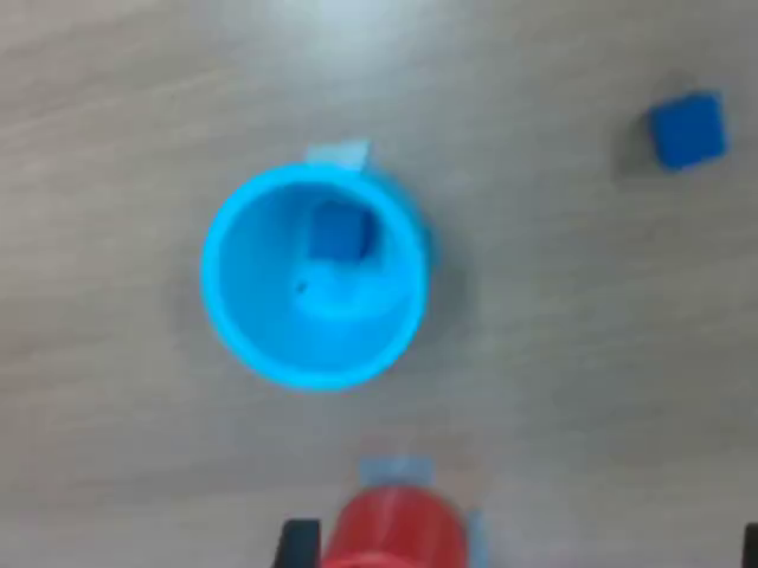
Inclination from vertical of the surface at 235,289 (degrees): 5
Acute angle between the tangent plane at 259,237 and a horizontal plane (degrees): 79
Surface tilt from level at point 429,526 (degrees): 85
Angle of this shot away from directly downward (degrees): 20
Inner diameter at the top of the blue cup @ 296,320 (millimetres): 93
